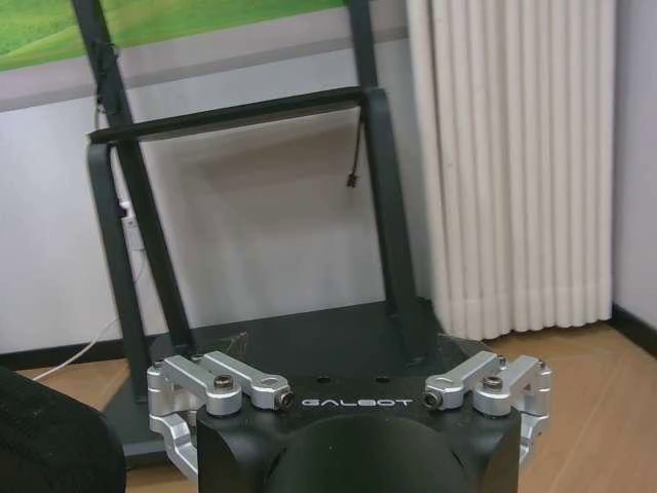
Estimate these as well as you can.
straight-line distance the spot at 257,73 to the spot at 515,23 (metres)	0.54
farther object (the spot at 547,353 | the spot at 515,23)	spot at 547,353
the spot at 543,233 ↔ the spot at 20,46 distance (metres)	1.24
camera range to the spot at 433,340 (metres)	0.81
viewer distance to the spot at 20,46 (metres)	0.92
